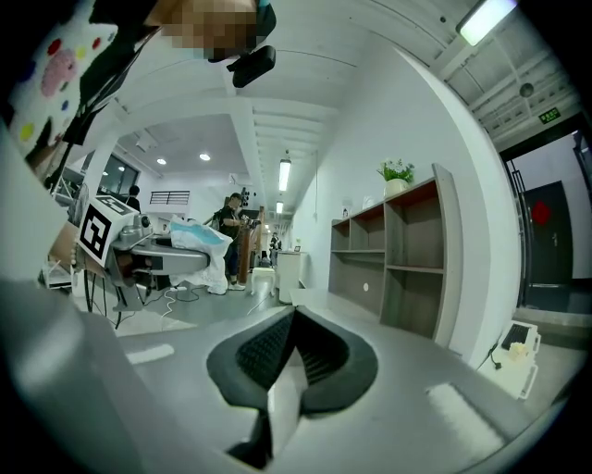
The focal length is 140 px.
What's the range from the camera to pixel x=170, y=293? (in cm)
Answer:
151.6 cm
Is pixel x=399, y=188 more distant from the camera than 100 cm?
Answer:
no
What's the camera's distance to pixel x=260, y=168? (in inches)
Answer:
119.6 in
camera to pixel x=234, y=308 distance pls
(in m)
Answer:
1.546 m
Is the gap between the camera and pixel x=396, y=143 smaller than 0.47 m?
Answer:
no
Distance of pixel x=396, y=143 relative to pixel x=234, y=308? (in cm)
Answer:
217.9 cm
